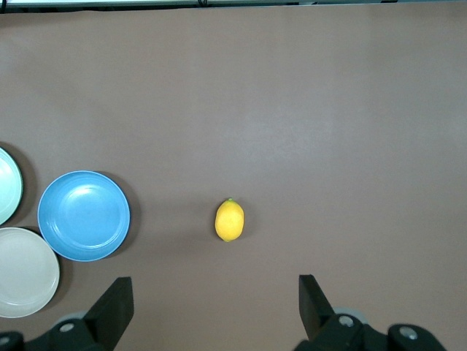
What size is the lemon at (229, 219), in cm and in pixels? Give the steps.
Physical size ≈ 8.8 cm
Opposite edges: (229, 198), (229, 240)
Apparent size = 240 − 198 = 42 px
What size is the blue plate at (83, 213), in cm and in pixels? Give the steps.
Physical size ≈ 19.8 cm
Opposite edges: (83, 170), (83, 261)
Apparent size = 261 − 170 = 91 px
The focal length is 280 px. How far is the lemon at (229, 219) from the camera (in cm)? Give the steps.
Distance from the camera = focal length × physical size ÷ apparent size = 280 × 8.8 ÷ 42 = 58.7 cm
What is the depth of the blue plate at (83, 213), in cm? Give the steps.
Distance from the camera = focal length × physical size ÷ apparent size = 280 × 19.8 ÷ 91 = 60.9 cm
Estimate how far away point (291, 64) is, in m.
0.621
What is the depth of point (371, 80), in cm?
62.5
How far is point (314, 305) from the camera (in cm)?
11.9
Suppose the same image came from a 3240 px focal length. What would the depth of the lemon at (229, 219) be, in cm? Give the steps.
Distance from the camera = focal length × physical size ÷ apparent size = 3240 × 8.8 ÷ 42 = 678.9 cm
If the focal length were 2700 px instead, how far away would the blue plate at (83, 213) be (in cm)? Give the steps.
Distance from the camera = focal length × physical size ÷ apparent size = 2700 × 19.8 ÷ 91 = 587.5 cm
